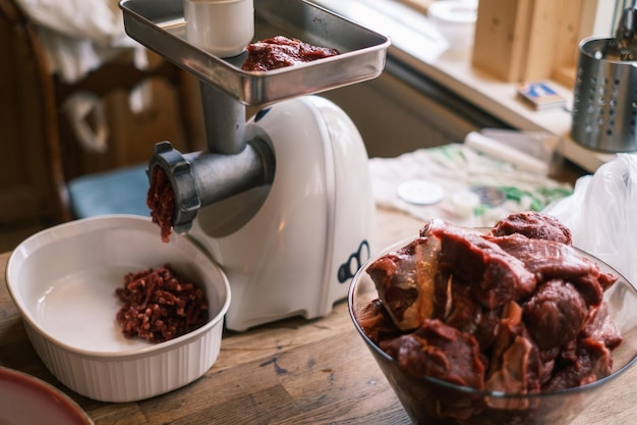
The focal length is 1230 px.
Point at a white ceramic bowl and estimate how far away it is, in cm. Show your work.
Location: (90, 307)
Edges: (12, 254), (214, 362)
Span in the image = √((214 - 12)² + (362 - 254)²) = 229 px
True span ≈ 23.2 cm
Depth = focal length × true span / span in the image = 1230 × 23.2 / 229 = 124.6 cm
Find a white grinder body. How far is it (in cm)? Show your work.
Location: (295, 216)
Edges: (258, 324), (334, 104)
Span in the image = √((334 - 258)² + (324 - 104)²) = 233 px
True span ≈ 23.9 cm
Depth = focal length × true span / span in the image = 1230 × 23.9 / 233 = 126.2 cm
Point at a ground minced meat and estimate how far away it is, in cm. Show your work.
Location: (160, 305)
Edges: (119, 299), (207, 309)
Span in the image = √((207 - 119)² + (309 - 299)²) = 89 px
True span ≈ 8.8 cm
Depth = focal length × true span / span in the image = 1230 × 8.8 / 89 = 121.6 cm
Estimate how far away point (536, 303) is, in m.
1.03
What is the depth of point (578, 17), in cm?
179.1
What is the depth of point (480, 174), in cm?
159.0
